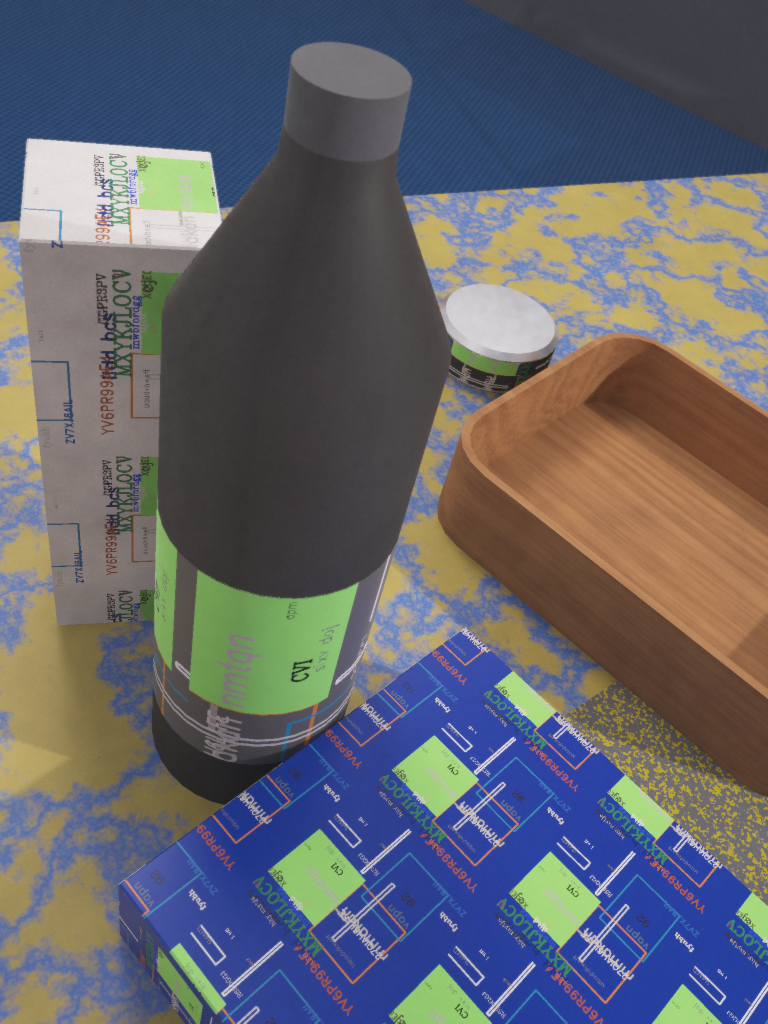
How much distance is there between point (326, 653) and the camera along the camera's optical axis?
0.355 m

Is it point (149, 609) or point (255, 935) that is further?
point (149, 609)

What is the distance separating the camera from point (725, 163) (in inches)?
102.01

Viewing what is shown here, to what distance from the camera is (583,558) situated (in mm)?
493

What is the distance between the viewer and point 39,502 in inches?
20.73

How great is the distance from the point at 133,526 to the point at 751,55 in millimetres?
2733

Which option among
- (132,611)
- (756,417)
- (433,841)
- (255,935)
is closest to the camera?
(255,935)

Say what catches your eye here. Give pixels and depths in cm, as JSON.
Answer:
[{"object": "box", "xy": [104, 353], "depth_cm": 36.0}, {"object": "can", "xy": [497, 336], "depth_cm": 64.9}]

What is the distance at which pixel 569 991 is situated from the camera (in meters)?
0.352

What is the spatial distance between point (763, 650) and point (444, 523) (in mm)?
193

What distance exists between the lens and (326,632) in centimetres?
34.3

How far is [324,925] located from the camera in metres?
0.351

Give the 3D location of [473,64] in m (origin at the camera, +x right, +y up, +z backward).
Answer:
(0.251, 1.257, -2.721)

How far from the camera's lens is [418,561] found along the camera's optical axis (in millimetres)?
549

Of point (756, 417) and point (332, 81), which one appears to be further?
point (756, 417)

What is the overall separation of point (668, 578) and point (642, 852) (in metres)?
0.211

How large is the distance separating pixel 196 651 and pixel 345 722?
0.084 meters

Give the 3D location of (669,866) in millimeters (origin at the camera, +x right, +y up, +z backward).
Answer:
(116, -144, -392)
